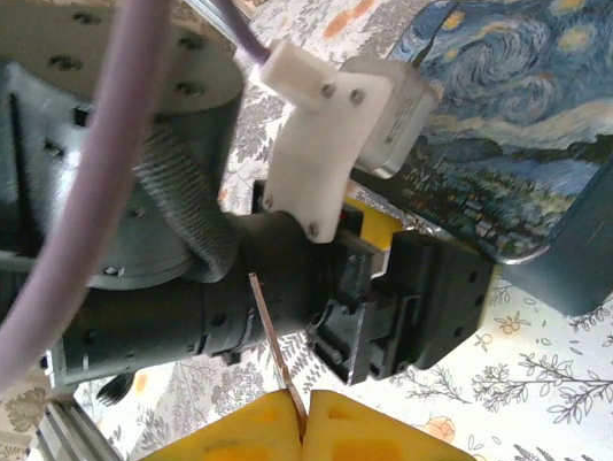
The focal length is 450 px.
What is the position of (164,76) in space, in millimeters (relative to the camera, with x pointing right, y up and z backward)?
(-34, 37, -108)

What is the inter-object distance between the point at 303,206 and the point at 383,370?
0.256ft

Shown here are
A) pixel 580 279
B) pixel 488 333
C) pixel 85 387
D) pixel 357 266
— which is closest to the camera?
pixel 357 266

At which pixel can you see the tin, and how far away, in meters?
(522, 144), 0.201 meters

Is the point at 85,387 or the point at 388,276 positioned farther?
the point at 85,387

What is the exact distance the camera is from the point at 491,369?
0.788 feet

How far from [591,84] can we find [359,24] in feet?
1.213

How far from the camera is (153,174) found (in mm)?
100

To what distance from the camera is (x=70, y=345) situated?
0.137m

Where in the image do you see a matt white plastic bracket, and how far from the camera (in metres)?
[313, 154], 0.184 metres

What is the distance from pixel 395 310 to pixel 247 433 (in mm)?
121

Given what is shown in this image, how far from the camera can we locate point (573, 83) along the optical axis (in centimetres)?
19.7

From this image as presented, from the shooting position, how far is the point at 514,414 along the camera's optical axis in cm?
22.2

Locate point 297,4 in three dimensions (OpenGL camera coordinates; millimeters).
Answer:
(-13, 336, -673)

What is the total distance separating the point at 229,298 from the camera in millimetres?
164

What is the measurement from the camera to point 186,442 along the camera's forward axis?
7.0cm

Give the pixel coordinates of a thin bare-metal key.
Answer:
[273,345]

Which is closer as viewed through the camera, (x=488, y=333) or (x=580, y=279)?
(x=580, y=279)

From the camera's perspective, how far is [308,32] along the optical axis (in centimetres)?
60.3

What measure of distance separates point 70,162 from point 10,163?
0.059 feet
